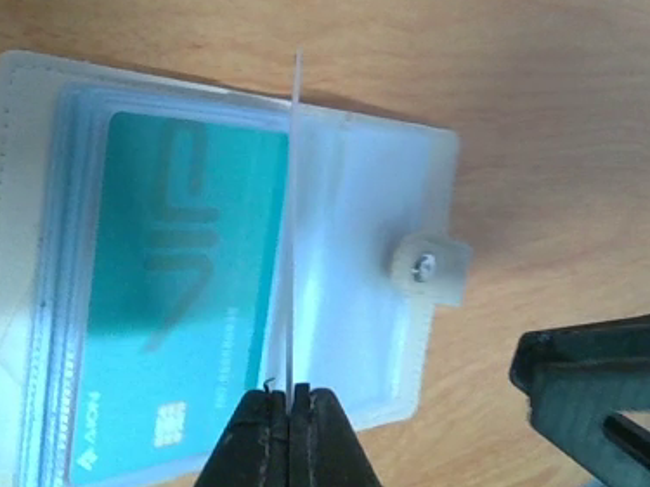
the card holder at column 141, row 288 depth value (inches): 6.2
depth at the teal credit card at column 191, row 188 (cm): 16.2
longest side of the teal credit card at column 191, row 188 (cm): 8.4
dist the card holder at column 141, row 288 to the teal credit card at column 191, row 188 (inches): 1.0
